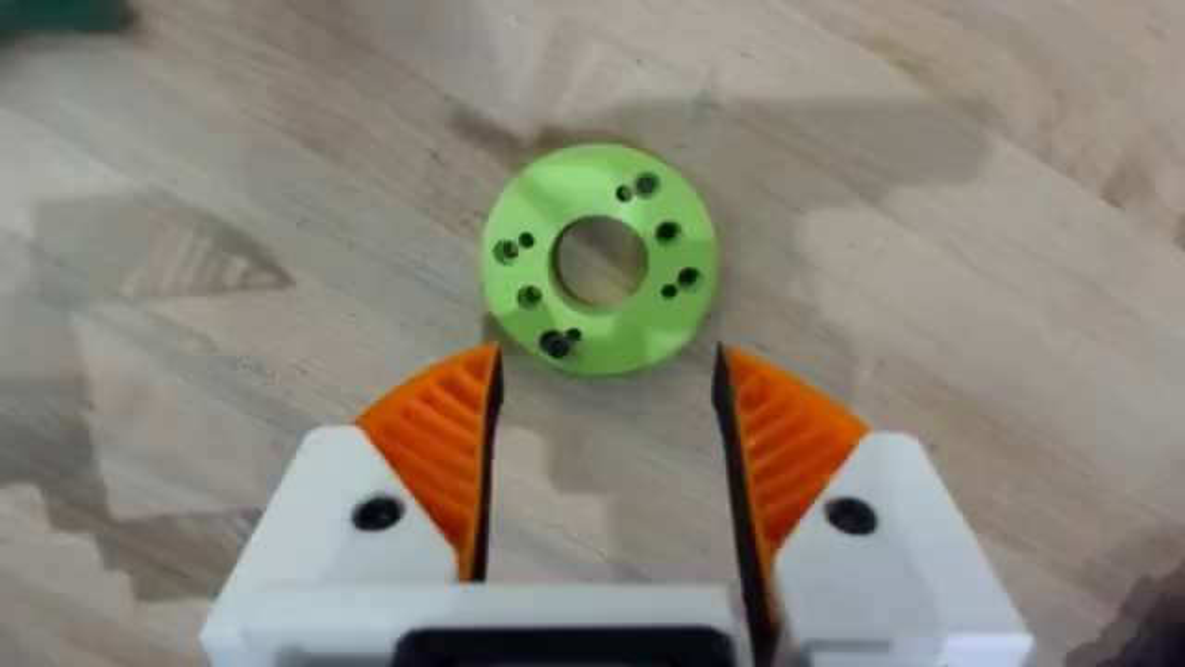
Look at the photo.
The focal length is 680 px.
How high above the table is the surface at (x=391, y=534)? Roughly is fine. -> 20 centimeters
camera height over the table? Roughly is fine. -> 28 centimeters
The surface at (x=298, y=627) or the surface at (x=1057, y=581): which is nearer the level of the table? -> The surface at (x=1057, y=581)
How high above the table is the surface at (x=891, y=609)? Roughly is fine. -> 21 centimeters
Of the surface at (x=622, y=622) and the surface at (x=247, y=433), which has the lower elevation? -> The surface at (x=247, y=433)
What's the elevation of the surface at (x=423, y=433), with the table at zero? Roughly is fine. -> 17 centimeters
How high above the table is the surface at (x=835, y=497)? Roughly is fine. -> 19 centimeters
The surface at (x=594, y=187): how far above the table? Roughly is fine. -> 2 centimeters
